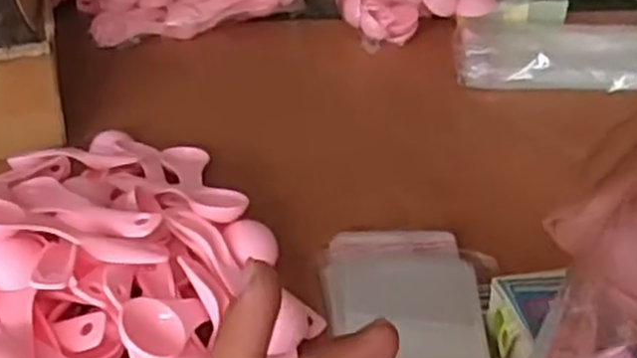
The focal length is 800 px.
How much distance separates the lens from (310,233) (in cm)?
53.3

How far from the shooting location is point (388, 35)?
808 millimetres

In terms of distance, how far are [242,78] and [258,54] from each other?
0.047 meters

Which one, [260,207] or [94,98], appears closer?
[260,207]

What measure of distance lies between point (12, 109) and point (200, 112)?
0.593ft

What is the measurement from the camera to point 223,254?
46.6 centimetres

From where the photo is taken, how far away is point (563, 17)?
0.825 metres

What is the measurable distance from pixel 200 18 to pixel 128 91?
134 mm

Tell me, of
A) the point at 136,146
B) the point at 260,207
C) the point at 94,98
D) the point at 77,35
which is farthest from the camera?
the point at 77,35

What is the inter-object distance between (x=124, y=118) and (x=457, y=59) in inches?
12.23

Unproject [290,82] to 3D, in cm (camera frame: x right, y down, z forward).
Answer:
(-2.8, -9.3, 76.4)

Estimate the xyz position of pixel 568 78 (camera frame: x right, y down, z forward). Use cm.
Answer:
(21.9, -8.9, 72.8)

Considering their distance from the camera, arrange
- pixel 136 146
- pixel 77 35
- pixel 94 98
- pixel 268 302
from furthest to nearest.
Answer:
pixel 77 35 > pixel 94 98 > pixel 136 146 > pixel 268 302

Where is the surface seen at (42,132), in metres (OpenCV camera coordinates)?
(-0.221, -0.037, 0.618)

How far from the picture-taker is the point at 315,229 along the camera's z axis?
0.536 meters

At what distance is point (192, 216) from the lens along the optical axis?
1.581 ft

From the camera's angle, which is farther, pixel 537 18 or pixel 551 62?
pixel 537 18

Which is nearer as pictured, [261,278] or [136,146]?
[261,278]

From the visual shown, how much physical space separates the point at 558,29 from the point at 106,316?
58.9cm

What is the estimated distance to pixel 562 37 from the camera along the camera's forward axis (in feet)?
2.608

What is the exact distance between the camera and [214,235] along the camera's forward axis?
475mm

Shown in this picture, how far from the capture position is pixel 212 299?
1.436ft

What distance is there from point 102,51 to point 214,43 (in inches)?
4.60
